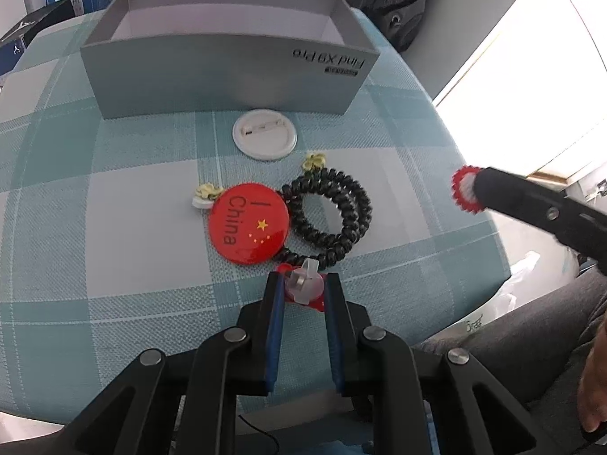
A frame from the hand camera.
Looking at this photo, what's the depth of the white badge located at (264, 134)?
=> 17.1 centimetres.
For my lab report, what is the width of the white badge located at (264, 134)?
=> Something like 4.2 centimetres.
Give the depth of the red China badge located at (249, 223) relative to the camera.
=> Depth: 13.6 centimetres.
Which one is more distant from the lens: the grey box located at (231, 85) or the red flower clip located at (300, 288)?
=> Farther: the grey box
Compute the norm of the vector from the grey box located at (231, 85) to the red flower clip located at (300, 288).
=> Estimated: 12.6 centimetres.
